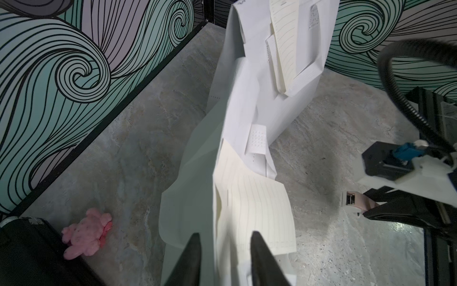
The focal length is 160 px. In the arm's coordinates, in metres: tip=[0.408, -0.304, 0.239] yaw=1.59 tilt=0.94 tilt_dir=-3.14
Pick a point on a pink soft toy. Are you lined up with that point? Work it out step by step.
Pink soft toy: at (84, 235)
Where the gripper would land if lowered vertically: (225, 236)
Offset right in the image ~ -0.225 m
Offset up in the image ~ -0.002 m
Image right, in the arm's axes = (cos(yaw), sin(yaw)) = (cos(1.59), sin(1.59)) = (-0.019, 1.000)
Image up, in the arm's axes = (-sin(yaw), cos(yaw)) = (-1.000, -0.019)
Move = offset right * image right + offset up * image up = -0.225 * (-0.019, 1.000) + (-0.002) * (-1.000, -0.019) = (0.006, -0.225) m
Target = tip + move = (0.408, -0.304) + (0.006, -0.225) = (0.414, -0.529) m
Length of the move = sqrt(0.006**2 + (-0.225)**2) = 0.225 m
Lined up (within 0.02 m)? 0.225 >= 0.02, so no
